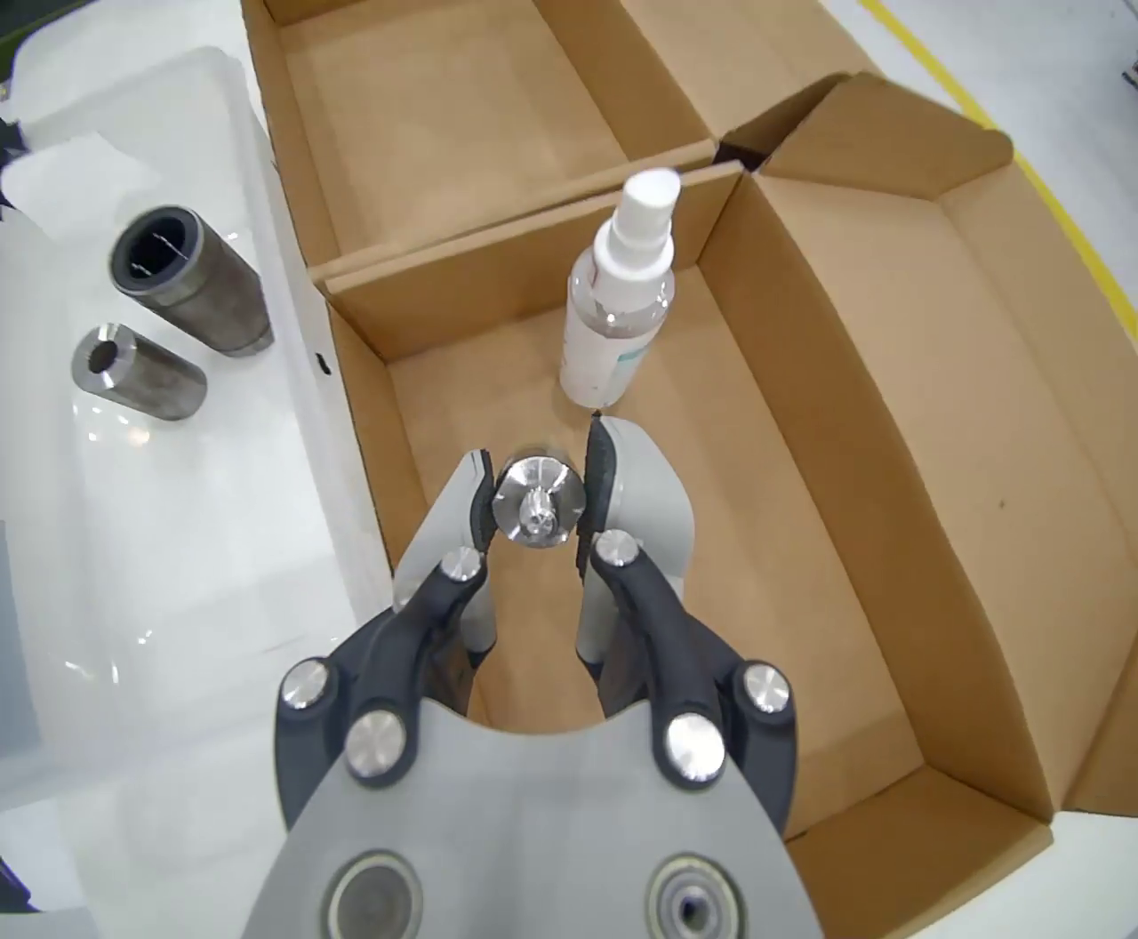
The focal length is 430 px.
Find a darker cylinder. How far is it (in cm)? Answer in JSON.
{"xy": [196, 278], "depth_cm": 19.5}
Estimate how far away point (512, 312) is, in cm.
25.0
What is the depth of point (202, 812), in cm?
20.4
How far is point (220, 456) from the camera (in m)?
0.245
